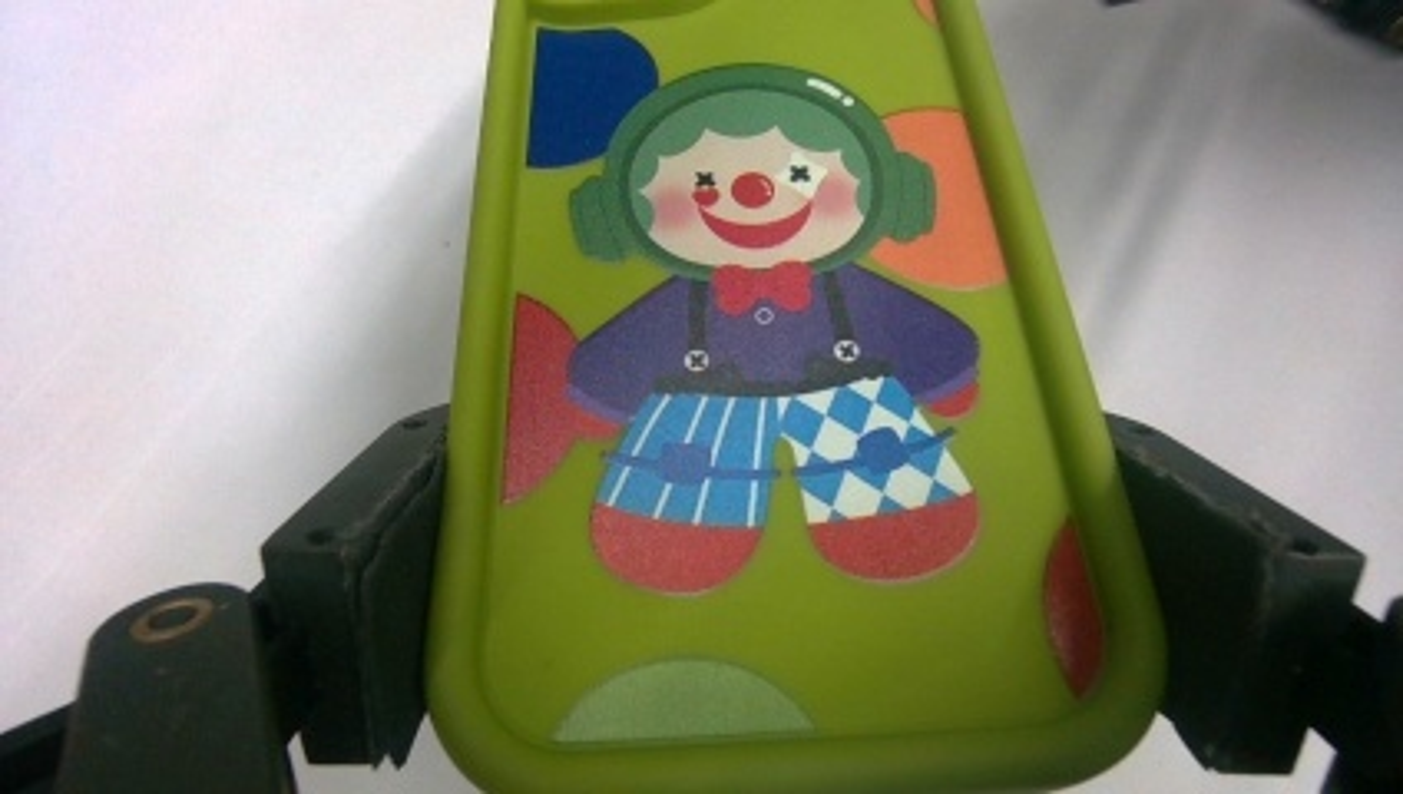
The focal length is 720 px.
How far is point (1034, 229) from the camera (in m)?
0.085
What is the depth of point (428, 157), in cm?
19.5
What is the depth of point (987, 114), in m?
0.092
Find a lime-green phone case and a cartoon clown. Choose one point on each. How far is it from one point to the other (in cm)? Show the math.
Lime-green phone case: pixel (792, 587), depth ≈ 7.0 cm
Cartoon clown: pixel (775, 349), depth ≈ 8.1 cm
Offset across the image ≈ 2.4 cm
Depth offset = 8.1 - 7.0 = 1.1 cm
Total distance = sqrt(offset across the image^2 + depth offset^2) = sqrt(2.4^2 + 1.1^2) = 2.6 cm
